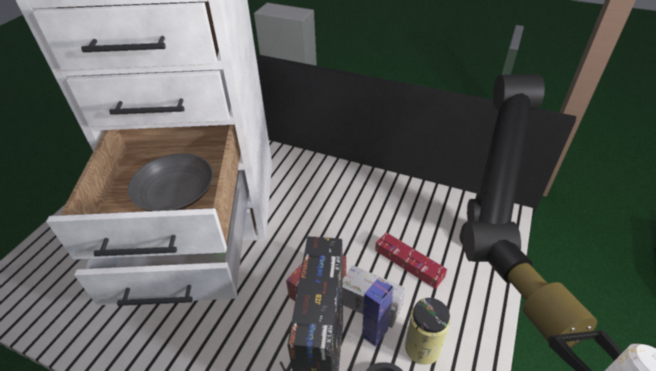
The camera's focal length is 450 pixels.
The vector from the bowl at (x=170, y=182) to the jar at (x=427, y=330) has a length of 23.4 in.
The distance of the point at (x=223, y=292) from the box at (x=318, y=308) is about 10.5 in.
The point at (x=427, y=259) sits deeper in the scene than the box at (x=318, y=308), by 15.3 in.
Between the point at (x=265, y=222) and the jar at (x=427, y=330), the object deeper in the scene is the point at (x=265, y=222).
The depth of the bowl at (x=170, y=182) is 36.8 in.
